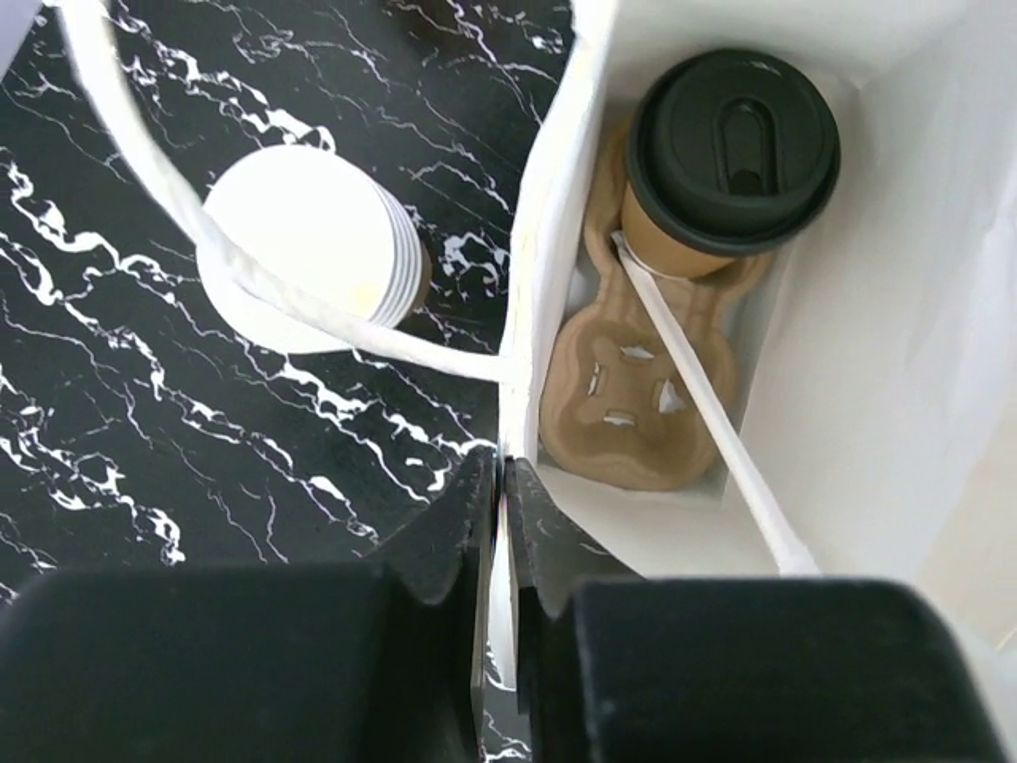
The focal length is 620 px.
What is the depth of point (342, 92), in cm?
39.3
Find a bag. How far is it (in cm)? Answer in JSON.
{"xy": [874, 337], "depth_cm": 25.4}
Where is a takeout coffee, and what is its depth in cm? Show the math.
Position in the image: (733, 151)
Endpoints: (686, 63), (758, 253)
Size in pixels = sqrt((758 - 686)^2 + (253 - 63)^2) = 203 px
Real size: about 8.1 cm
Depth = focal length * real size / size in pixels = 620 * 8.1 / 203 = 24.7 cm
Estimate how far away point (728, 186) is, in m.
0.245
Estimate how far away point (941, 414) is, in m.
0.214
